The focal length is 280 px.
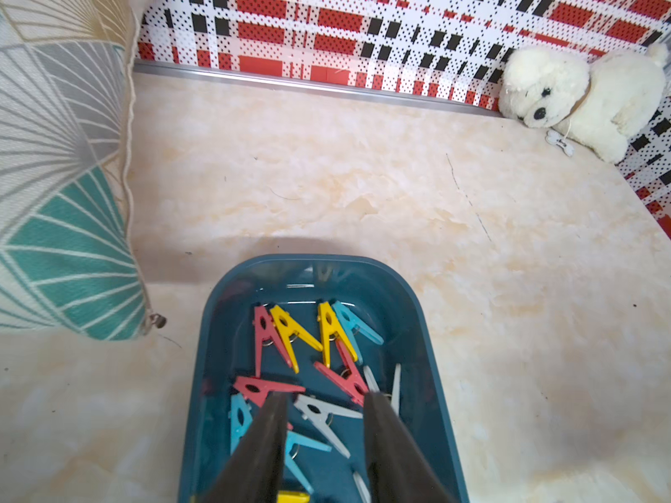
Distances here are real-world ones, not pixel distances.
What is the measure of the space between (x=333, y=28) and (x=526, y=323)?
46.7cm

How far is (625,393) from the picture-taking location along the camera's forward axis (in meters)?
0.325

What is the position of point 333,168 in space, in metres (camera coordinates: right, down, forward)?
(-0.003, -0.102, 0.373)

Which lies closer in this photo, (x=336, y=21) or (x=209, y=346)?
(x=209, y=346)

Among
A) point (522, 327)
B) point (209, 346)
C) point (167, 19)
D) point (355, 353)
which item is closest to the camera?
point (209, 346)

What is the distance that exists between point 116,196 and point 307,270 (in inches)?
5.57

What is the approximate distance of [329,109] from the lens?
42.9 centimetres

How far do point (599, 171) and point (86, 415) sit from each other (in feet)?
2.559

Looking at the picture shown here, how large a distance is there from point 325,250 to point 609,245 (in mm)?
442

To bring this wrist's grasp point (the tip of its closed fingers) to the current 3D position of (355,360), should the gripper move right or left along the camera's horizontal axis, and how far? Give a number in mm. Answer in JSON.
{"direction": "right", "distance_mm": 22}

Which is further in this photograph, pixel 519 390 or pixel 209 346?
pixel 519 390

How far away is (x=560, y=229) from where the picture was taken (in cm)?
43.2

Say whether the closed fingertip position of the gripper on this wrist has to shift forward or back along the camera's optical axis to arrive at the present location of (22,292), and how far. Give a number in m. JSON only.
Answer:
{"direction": "forward", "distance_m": 0.028}

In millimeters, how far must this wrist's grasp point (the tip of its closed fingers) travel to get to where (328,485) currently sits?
164

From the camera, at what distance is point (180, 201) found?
0.293 metres

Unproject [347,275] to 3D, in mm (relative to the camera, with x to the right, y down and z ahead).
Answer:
(10, 19, 251)

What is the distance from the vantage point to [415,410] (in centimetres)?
22.8

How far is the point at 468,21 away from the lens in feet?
1.495

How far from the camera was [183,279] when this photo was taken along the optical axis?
0.257 m

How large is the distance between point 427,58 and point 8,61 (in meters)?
0.540

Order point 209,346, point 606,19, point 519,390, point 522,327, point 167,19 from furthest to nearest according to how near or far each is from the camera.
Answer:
1. point 606,19
2. point 167,19
3. point 522,327
4. point 519,390
5. point 209,346

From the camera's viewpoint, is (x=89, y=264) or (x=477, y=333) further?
(x=477, y=333)

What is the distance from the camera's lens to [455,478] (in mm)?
185

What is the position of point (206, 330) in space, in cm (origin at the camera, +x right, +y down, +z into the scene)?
(-8.5, 4.9, 18.3)

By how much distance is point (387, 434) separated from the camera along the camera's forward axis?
7.5cm

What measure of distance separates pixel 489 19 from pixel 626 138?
328 mm

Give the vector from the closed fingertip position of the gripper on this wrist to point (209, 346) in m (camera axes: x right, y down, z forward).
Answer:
(-0.079, 0.009, 0.089)
